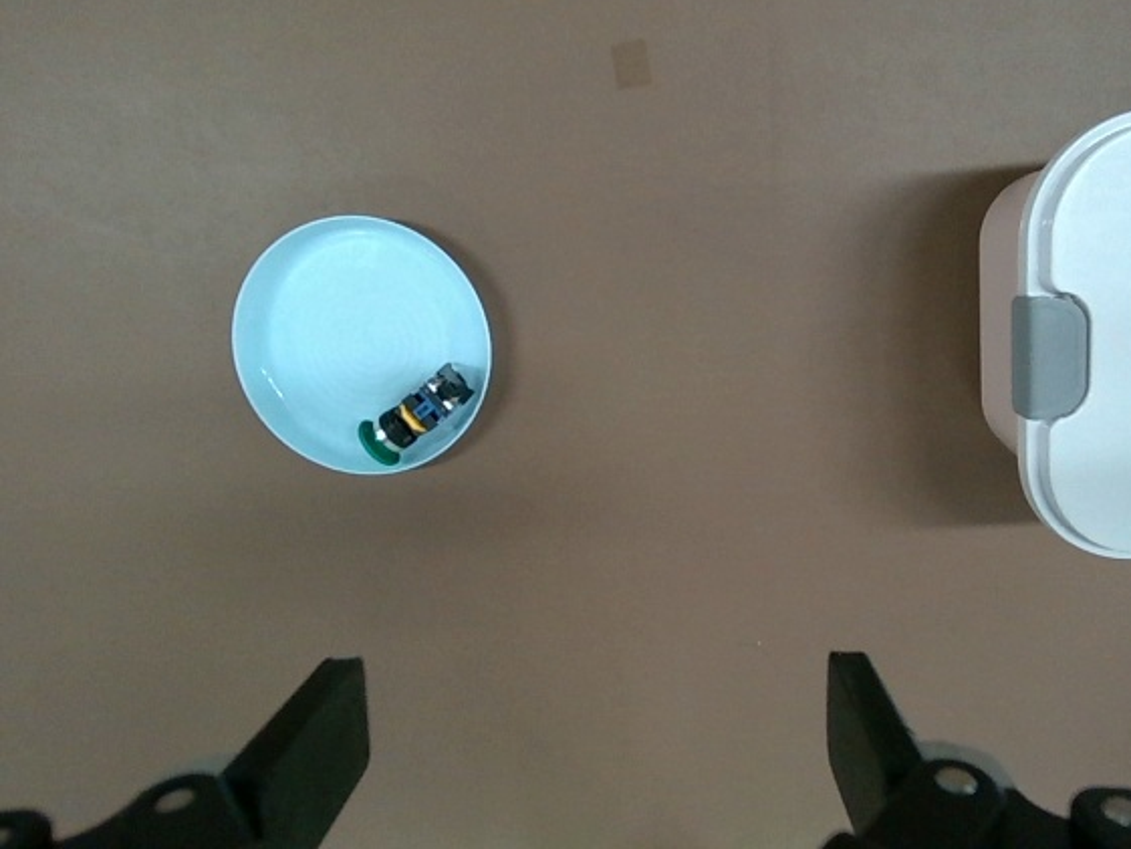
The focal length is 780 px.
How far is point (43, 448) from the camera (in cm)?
59.4
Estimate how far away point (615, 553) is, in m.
0.59
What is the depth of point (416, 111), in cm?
53.5
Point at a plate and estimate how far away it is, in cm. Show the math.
Position in the image: (355, 305)
Edges: (232, 344), (490, 344)
Apparent span = 490 - 232 = 258 px
Physical span ≈ 18.7 cm
Distance = focal length * physical span / apparent span = 780 * 18.7 / 258 = 56.5 cm
